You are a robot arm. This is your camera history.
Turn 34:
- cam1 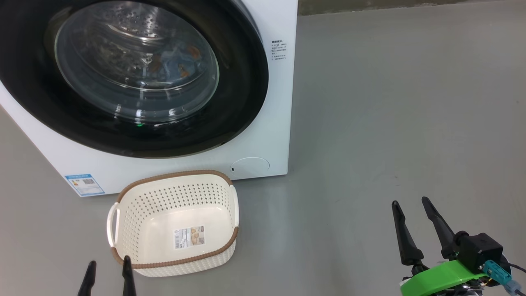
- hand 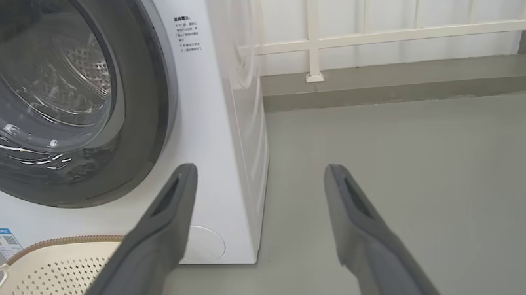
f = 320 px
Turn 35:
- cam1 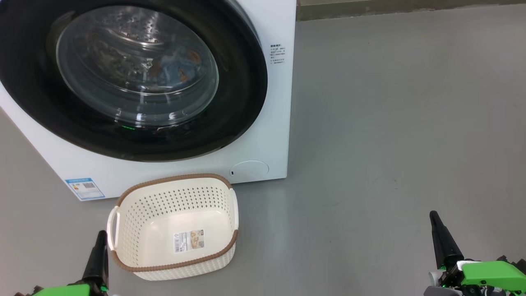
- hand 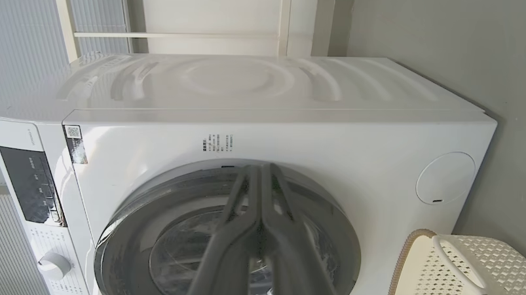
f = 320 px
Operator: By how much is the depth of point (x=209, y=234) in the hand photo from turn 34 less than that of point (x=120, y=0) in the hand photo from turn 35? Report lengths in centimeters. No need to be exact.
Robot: 46 centimetres.
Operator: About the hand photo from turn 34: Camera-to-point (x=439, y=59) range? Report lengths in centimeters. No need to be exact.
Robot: 126 centimetres.
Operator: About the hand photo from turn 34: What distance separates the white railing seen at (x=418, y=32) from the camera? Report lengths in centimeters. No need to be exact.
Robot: 115 centimetres.
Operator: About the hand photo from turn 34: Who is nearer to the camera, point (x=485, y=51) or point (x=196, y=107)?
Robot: Point (x=196, y=107).
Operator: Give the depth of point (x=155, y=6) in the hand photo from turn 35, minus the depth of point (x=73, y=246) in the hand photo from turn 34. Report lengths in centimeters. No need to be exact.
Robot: 49 centimetres.
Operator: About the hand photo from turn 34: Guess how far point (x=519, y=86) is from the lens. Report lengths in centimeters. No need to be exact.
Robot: 110 centimetres.
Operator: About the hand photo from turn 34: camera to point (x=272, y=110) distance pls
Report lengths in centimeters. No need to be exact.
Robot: 124 centimetres.
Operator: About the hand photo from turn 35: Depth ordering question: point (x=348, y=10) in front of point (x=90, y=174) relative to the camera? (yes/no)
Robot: No.
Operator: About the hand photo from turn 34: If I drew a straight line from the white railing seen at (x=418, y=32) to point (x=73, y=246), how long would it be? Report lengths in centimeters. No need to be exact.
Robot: 123 centimetres.
